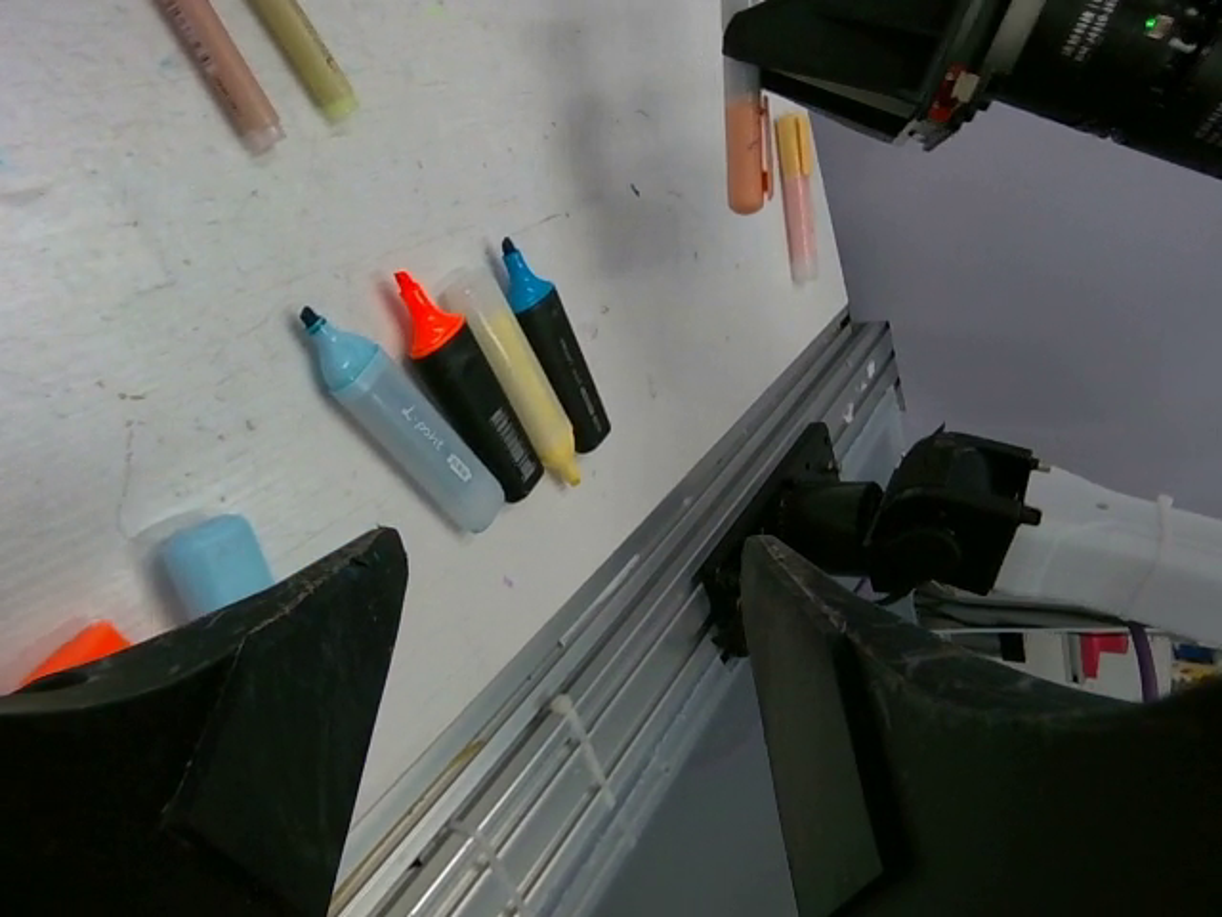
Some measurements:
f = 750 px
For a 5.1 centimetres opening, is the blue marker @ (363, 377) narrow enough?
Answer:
Yes.
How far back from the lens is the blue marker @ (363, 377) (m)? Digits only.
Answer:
0.244
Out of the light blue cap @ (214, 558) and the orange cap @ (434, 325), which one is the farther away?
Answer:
orange cap
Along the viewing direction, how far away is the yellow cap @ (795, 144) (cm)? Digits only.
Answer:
52.8
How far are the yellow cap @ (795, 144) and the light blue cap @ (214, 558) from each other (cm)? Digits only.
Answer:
48.0
